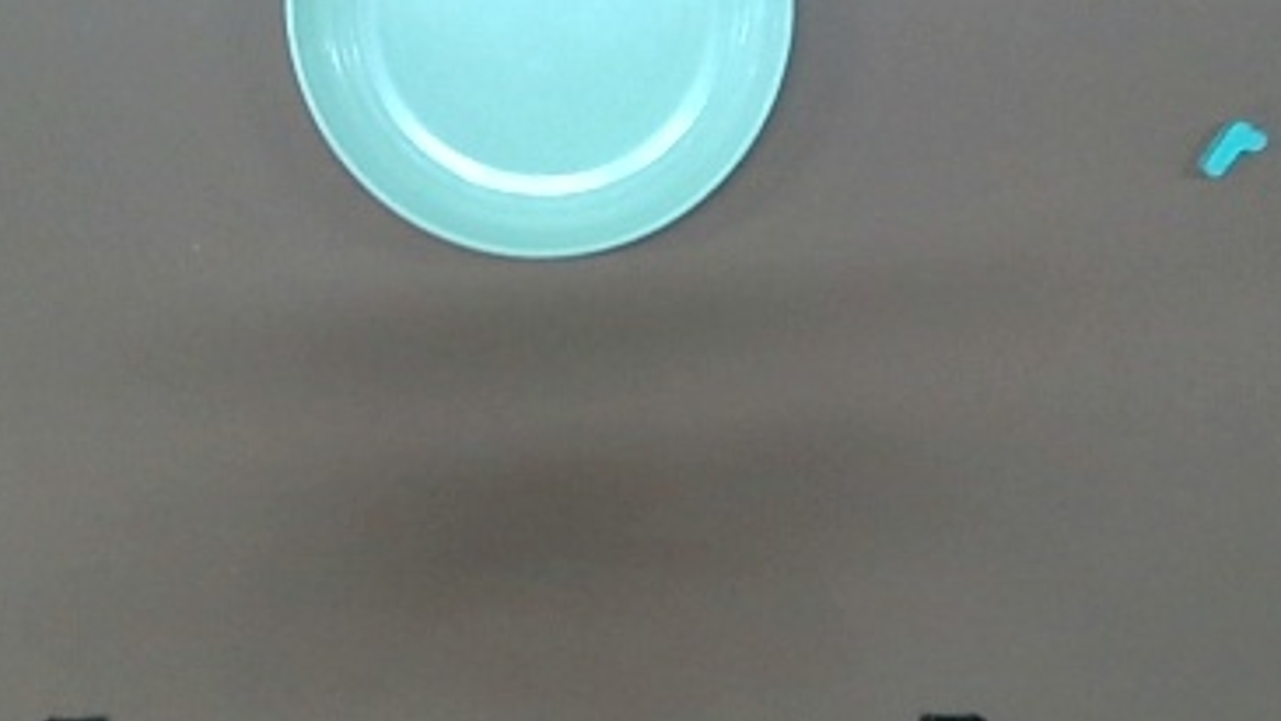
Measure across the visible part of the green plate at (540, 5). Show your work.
Physical span ≈ 19.8 cm
Edges: (285, 3), (792, 3)
Span in pixels = 792 - 285 = 507 px
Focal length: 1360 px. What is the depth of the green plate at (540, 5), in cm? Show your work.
Distance from the camera = focal length × physical span / span in pixels = 1360 × 19.8 / 507 = 53.1 cm
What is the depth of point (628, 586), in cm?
59.5
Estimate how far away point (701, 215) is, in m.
0.567
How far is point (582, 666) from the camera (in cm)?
60.2
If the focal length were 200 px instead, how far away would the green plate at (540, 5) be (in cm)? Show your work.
Distance from the camera = focal length × physical span / span in pixels = 200 × 19.8 / 507 = 7.8 cm
